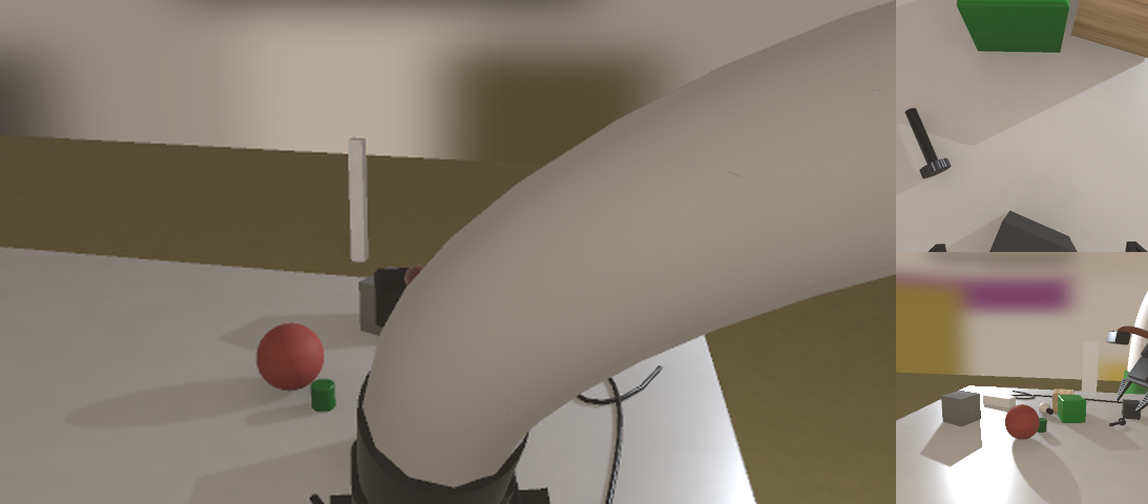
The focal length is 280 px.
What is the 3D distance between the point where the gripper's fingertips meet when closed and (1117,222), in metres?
0.047

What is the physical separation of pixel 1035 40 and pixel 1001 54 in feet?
0.080

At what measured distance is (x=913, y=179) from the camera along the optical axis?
148 mm

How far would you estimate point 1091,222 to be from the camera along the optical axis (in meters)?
0.140

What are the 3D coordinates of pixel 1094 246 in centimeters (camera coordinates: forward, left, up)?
(13.8, -3.6, -6.0)

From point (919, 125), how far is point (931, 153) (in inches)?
0.64

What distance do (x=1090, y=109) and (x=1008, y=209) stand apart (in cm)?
6.7

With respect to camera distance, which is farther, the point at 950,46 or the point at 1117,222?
the point at 950,46

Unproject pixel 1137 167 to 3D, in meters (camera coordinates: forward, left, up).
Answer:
(0.144, -0.060, -0.022)

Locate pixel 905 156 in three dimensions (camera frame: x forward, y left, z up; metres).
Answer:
(0.150, 0.061, -0.016)

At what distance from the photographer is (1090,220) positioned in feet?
0.461

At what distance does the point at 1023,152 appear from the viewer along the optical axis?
14.8 cm

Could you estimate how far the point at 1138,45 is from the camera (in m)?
0.143

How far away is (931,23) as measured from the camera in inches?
6.41

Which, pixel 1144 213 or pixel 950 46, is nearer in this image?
pixel 1144 213

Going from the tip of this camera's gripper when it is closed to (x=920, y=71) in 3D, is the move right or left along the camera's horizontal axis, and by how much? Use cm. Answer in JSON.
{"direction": "left", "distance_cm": 6.2}

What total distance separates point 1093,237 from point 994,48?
0.362 feet

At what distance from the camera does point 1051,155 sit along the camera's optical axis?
5.78 inches

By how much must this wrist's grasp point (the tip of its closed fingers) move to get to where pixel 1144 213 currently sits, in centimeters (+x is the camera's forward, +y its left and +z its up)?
(2.2, -5.6, 0.7)

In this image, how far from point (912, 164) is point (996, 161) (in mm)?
44

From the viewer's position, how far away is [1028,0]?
0.369ft

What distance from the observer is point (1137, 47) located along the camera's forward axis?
14.5 cm

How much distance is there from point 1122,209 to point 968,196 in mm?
78
